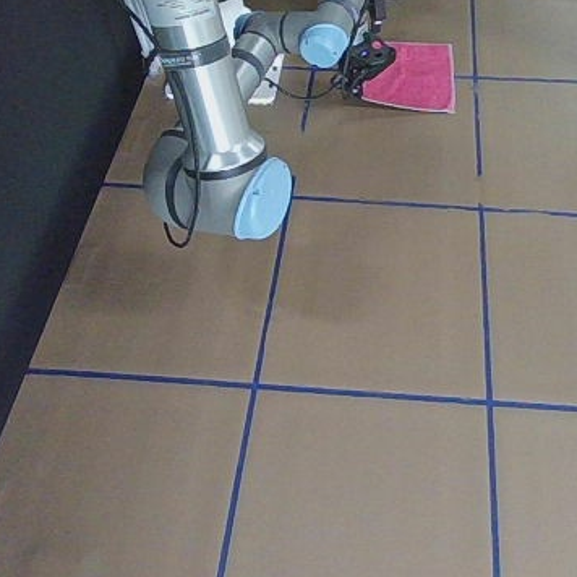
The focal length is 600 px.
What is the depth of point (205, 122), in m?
0.759
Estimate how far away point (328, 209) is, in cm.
123.2
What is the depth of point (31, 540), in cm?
88.8
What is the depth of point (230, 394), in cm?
101.3
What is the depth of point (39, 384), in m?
1.022
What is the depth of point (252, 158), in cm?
79.3
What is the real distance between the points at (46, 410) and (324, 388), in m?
0.464
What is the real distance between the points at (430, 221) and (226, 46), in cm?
60.8
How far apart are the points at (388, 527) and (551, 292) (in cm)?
50.6
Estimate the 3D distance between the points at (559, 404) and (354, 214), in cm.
52.3
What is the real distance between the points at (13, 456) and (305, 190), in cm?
68.9
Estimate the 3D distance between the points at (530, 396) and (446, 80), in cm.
77.8
